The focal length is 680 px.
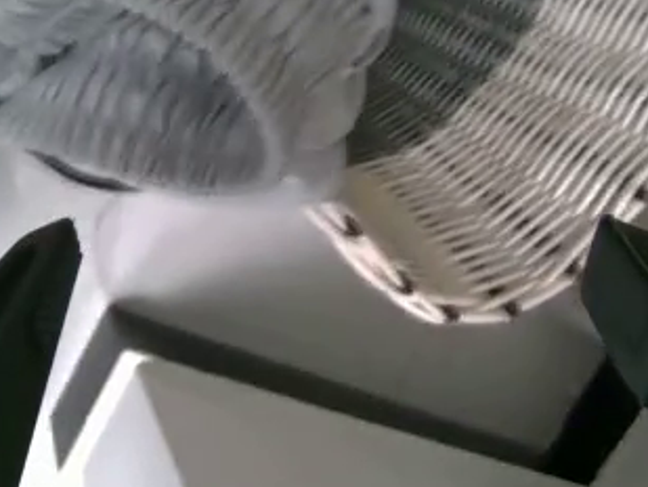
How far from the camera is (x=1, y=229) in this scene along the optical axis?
0.62 metres

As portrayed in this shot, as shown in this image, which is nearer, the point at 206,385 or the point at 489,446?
the point at 206,385

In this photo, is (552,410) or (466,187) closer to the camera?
(466,187)

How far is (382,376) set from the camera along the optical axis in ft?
3.03

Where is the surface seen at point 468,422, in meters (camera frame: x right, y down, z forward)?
(0.218, 0.272, 1.040)

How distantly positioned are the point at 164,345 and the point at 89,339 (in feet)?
0.28

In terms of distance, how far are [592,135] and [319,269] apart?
0.50m

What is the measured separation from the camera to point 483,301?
0.31 meters

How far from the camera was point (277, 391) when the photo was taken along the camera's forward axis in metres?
0.85

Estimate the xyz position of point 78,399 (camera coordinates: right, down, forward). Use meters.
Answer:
(-0.247, 0.156, 0.662)

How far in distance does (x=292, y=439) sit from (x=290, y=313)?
20.9cm

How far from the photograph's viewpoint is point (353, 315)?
2.823ft

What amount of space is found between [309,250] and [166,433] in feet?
1.05

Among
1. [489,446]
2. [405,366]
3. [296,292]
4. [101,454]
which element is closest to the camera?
[101,454]

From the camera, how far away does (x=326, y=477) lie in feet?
1.96

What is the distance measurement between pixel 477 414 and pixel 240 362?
0.43 meters

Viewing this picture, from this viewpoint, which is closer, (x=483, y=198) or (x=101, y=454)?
(x=483, y=198)

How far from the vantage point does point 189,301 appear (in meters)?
0.74

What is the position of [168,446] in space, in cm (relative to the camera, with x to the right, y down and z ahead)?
(-11.9, 15.5, 51.0)

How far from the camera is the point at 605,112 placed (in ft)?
1.09

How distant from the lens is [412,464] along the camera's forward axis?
727 millimetres

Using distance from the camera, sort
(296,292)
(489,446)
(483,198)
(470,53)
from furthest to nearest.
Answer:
(489,446), (296,292), (470,53), (483,198)
